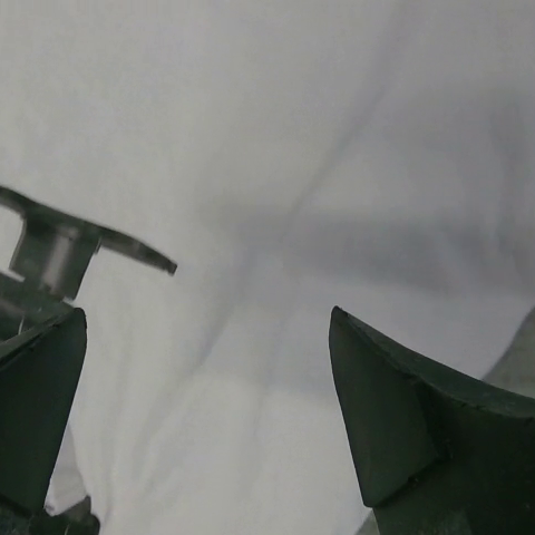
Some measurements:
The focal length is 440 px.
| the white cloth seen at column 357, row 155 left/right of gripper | right |
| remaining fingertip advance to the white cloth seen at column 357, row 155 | 3 inches |
